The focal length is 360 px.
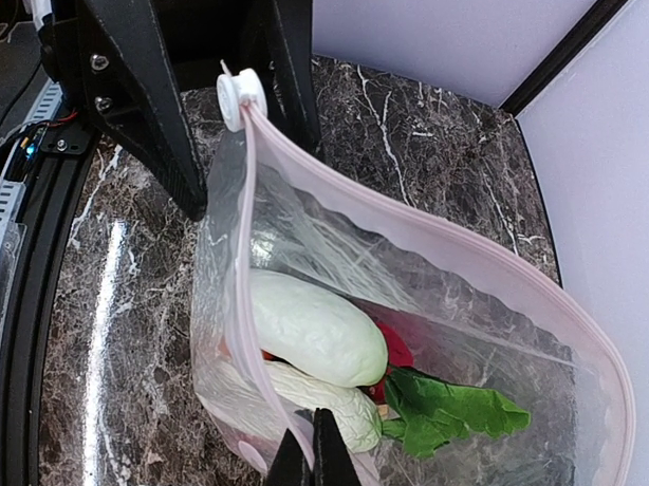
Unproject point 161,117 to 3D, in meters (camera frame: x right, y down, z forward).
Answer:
(-0.044, -0.034, 0.086)

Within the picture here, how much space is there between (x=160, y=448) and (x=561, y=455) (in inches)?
21.49

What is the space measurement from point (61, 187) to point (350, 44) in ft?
1.662

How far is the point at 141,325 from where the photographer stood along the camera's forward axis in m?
0.325

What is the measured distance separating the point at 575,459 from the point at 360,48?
779 mm

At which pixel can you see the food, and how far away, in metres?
[310, 329], 0.209 metres

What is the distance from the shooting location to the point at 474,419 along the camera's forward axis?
0.549ft

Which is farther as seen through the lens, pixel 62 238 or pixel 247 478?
pixel 62 238

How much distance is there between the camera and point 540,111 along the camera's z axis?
2.022ft

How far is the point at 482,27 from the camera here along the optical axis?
52.3cm

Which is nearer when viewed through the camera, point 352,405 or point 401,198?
point 352,405

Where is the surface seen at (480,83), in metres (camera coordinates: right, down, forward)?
(0.321, -0.323, 0.646)

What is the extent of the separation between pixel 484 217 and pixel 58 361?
581 mm

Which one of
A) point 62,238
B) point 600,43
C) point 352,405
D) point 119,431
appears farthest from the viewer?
point 600,43

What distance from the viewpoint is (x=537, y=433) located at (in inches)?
15.95

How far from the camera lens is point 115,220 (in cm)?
35.4

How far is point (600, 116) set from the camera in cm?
47.3

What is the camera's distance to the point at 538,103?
0.622 m
